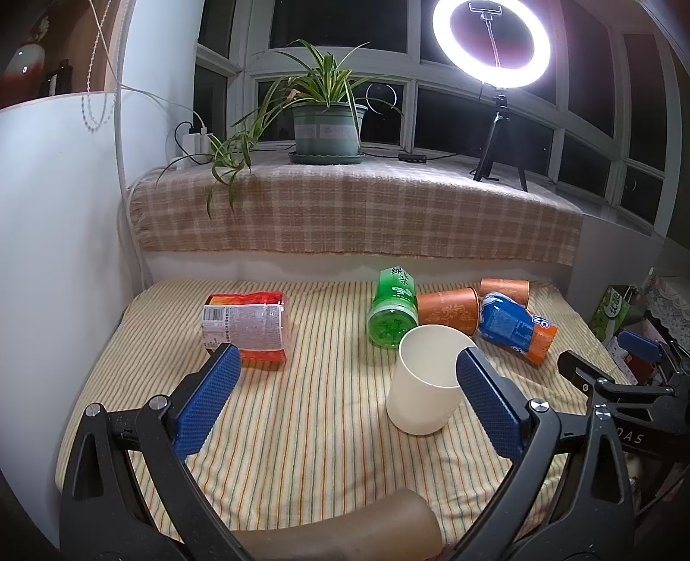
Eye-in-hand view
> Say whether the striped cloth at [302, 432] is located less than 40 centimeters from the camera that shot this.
yep
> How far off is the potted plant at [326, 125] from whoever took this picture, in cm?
42.0 centimeters
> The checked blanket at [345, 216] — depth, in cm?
40.6 centimeters
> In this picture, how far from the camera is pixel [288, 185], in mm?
378 millimeters
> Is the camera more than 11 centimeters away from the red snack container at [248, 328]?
yep
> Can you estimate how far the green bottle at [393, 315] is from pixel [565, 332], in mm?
342 millimeters
